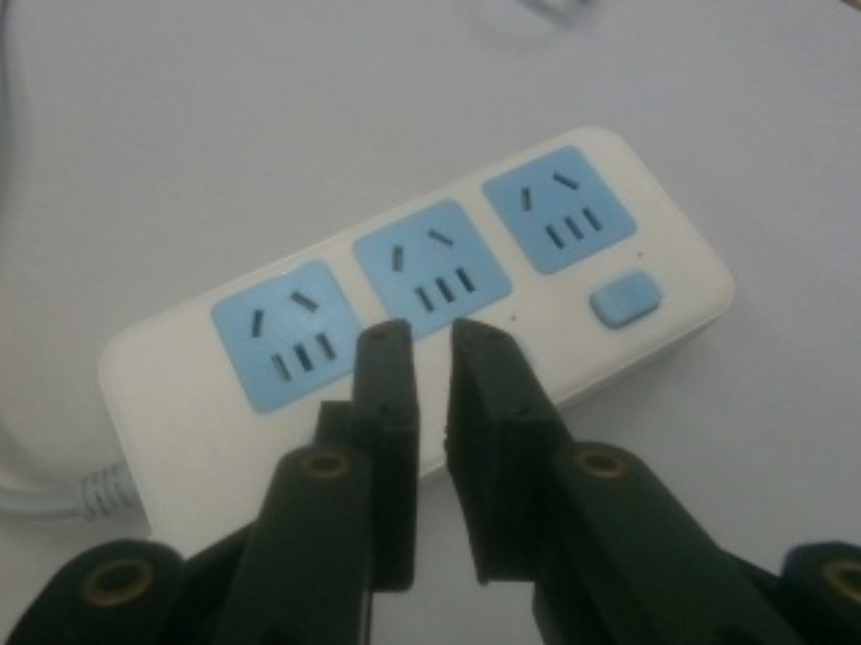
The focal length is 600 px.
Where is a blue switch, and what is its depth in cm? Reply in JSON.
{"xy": [626, 297], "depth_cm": 15.8}
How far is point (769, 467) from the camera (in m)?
0.173
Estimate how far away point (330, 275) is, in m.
0.163
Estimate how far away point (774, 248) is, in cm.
20.0
